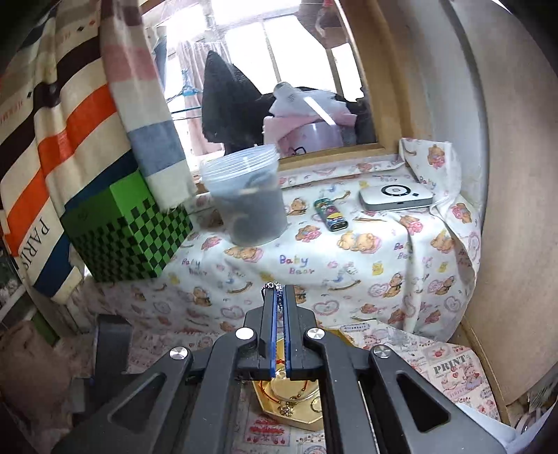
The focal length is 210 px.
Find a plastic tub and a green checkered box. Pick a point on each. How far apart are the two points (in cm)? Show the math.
Plastic tub: at (241, 182), depth ≈ 21.2 cm
Green checkered box: at (119, 231), depth ≈ 20.8 cm
Gap in the image plane ≈ 16.4 cm
Depth gap = 21.2 − 20.8 = 0.4 cm
Total distance = √(gap in the image plane² + depth gap²) = √(16.4² + 0.4²) = 16.4 cm
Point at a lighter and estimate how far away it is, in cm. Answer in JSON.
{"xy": [328, 212], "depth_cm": 26.0}
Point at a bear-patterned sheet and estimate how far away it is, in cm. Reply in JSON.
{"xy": [405, 268], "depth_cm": 23.1}
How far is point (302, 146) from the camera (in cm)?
36.4
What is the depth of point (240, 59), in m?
0.576
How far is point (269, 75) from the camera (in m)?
0.595
